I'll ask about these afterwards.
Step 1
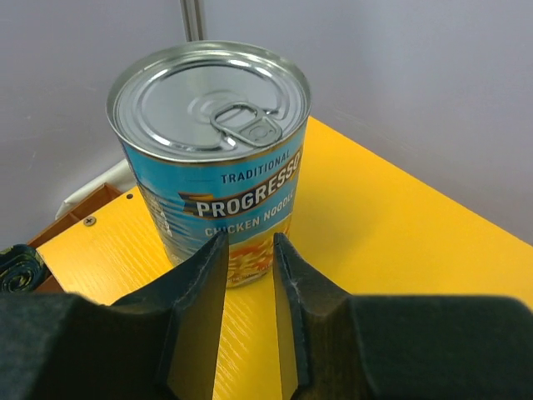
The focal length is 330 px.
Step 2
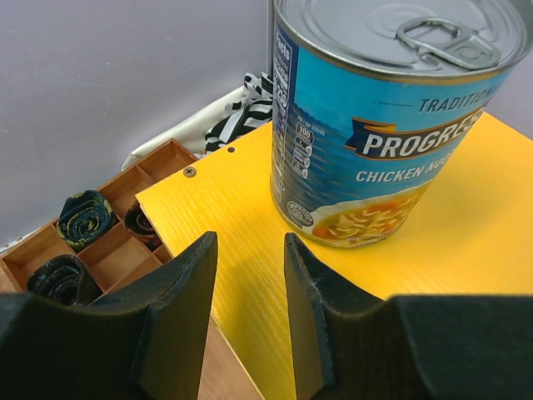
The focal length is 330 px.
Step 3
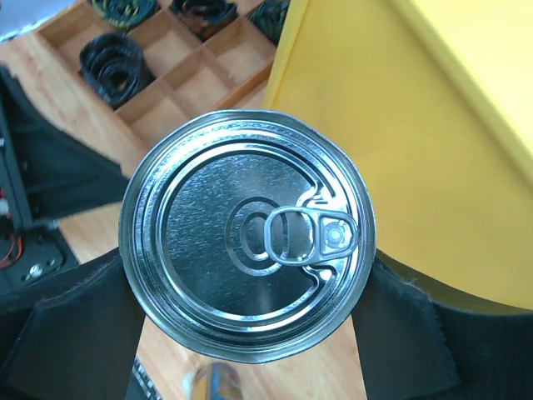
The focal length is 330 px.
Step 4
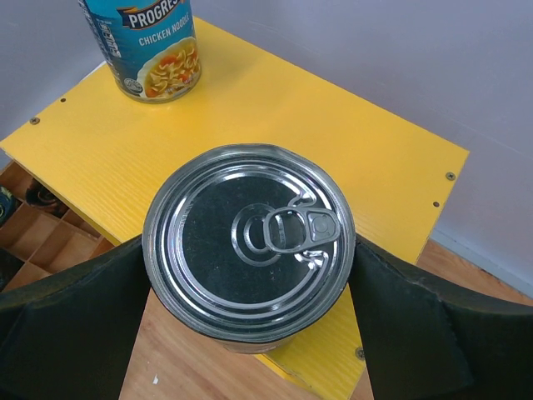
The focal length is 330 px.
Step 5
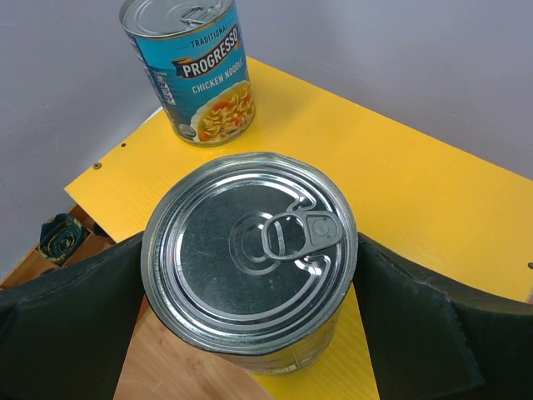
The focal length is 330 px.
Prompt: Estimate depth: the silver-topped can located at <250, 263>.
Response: About 11.9 cm

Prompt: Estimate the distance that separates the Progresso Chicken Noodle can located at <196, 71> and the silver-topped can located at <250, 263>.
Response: About 17.0 cm

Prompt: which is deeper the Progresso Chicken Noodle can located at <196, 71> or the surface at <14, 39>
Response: The surface at <14, 39>

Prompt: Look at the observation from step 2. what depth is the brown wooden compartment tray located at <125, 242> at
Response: About 55.8 cm

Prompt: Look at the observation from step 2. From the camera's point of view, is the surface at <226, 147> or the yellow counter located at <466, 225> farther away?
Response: The surface at <226, 147>

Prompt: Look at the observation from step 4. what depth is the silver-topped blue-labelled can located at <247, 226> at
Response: About 12.4 cm

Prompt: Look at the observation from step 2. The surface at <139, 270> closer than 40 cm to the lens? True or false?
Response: False

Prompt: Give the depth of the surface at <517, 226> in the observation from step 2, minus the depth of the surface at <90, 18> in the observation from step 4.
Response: -5.3 cm

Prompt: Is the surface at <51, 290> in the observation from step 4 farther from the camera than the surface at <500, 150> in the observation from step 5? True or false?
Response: False

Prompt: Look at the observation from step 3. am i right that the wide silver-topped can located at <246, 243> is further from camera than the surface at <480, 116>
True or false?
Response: False

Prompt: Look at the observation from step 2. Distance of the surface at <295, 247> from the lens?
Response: About 12.1 cm

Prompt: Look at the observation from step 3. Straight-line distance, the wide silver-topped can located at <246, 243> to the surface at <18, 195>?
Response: About 17.7 cm

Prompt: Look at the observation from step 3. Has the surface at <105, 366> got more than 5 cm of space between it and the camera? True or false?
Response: True

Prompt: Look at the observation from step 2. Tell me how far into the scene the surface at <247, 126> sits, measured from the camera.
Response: About 66.9 cm

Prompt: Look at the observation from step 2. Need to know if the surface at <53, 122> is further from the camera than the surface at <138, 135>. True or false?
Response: False

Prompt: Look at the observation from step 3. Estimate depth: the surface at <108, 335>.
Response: About 9.6 cm

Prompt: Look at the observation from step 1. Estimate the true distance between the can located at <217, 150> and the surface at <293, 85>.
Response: About 4.8 cm

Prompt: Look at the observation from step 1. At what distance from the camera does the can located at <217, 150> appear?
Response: About 11.3 cm

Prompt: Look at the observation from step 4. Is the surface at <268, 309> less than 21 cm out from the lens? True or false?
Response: True

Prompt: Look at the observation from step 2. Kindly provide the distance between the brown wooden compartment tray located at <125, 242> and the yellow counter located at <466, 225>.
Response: About 51.9 cm

